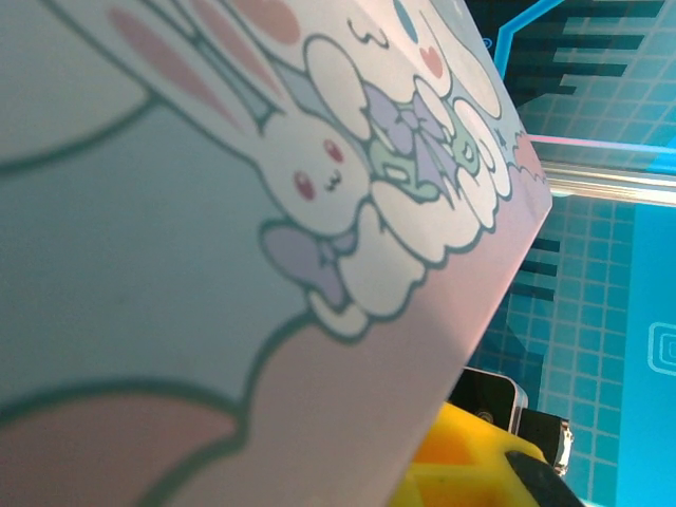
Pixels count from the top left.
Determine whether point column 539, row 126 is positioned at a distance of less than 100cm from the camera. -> yes
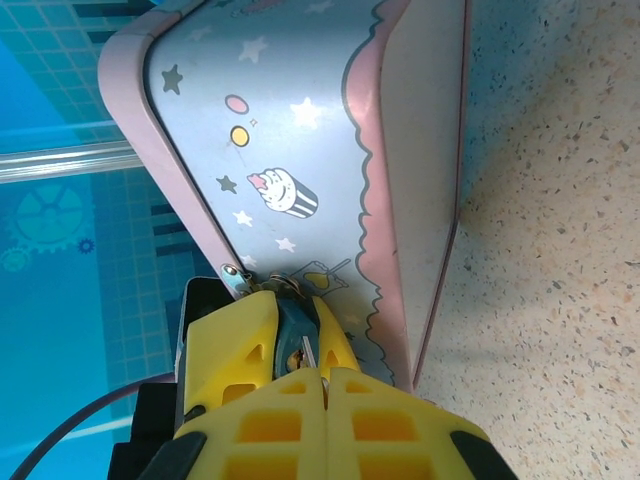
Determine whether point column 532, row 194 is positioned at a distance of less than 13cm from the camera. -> no
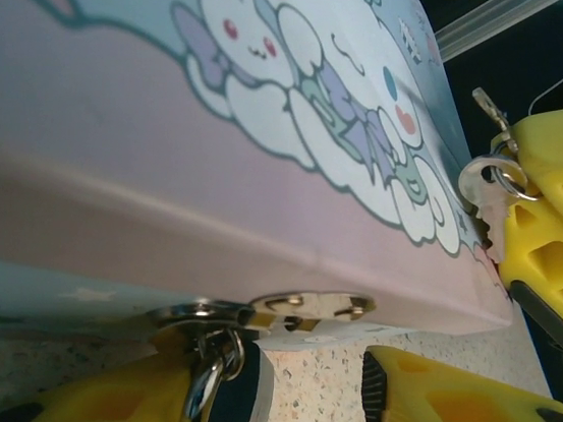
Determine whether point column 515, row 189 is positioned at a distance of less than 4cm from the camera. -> no
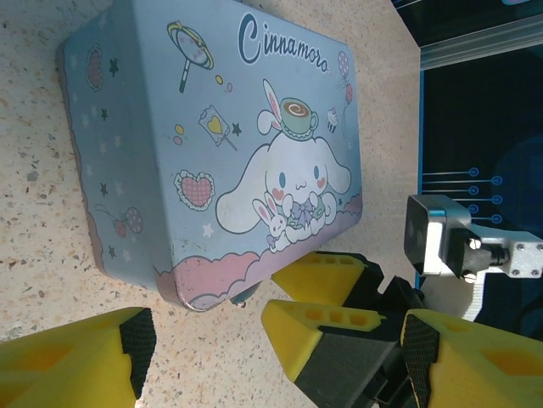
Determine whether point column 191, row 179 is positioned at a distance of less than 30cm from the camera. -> yes
